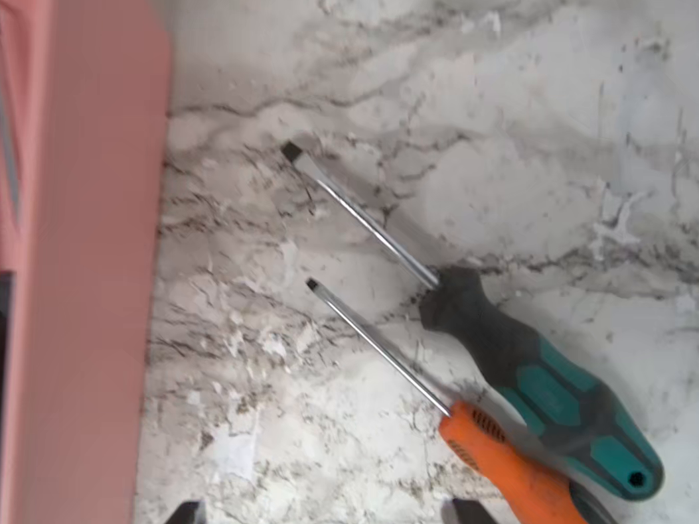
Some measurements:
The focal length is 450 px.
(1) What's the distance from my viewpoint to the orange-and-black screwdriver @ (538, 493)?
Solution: 161 millimeters
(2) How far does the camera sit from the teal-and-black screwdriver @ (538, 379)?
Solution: 158 millimeters
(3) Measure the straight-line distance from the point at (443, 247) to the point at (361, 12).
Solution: 94 millimeters
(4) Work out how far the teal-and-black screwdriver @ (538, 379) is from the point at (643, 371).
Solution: 58 millimeters
